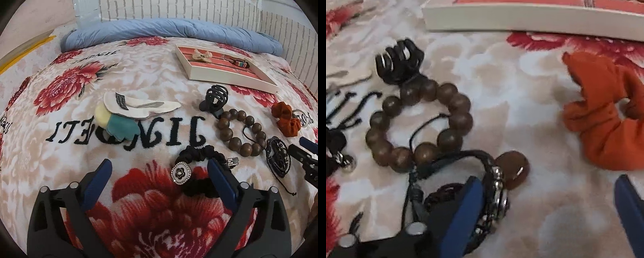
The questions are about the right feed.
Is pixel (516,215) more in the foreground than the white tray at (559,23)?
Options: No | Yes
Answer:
Yes
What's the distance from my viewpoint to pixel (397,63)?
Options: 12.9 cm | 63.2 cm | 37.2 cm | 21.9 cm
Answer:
21.9 cm
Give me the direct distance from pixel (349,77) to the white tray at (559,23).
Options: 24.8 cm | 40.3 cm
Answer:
24.8 cm
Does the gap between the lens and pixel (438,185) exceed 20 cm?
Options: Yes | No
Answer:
No
